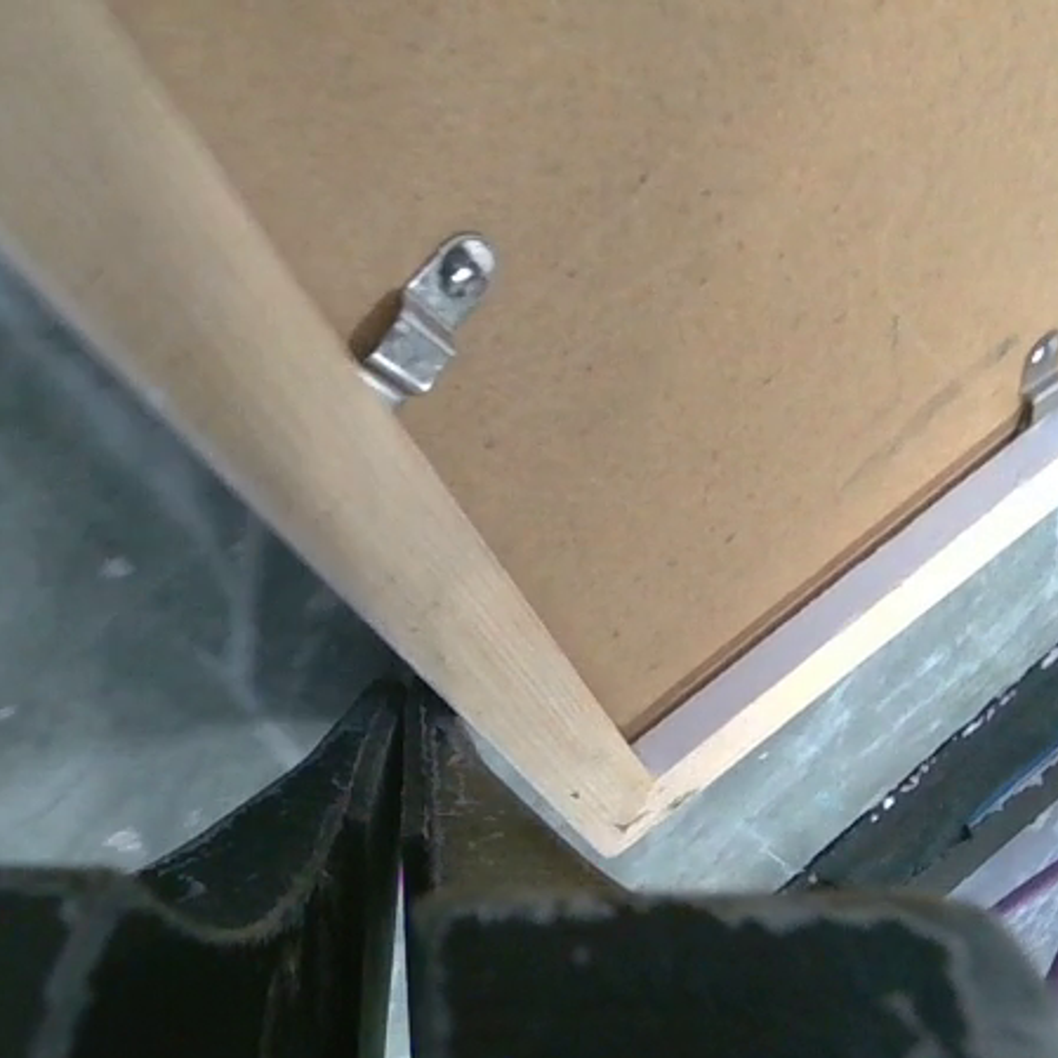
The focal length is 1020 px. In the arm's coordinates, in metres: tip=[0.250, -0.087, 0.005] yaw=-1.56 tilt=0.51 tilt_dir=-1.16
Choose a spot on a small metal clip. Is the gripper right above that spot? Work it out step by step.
Small metal clip: at (408, 359)
Where the gripper would land: (402, 690)
Offset right in the picture ≈ -0.001 m
Offset up in the picture ≈ 0.056 m
Picture right, in the arm's axes = (cos(yaw), sin(yaw)) = (cos(-1.56), sin(-1.56)) = (0.011, -1.000)
Picture up, in the arm's axes = (-sin(yaw), cos(yaw)) = (1.000, 0.011)
Move = offset right · picture right + offset up · picture up = -0.001 · (0.011, -1.000) + 0.056 · (1.000, 0.011) = (0.056, 0.002) m
New position = tip + move = (0.250, -0.087) + (0.056, 0.002) = (0.306, -0.085) m
Length of the move = √(0.056² + 0.002²) = 0.056 m
Lined up (within 0.02 m)? 0.056 ≥ 0.02, so no
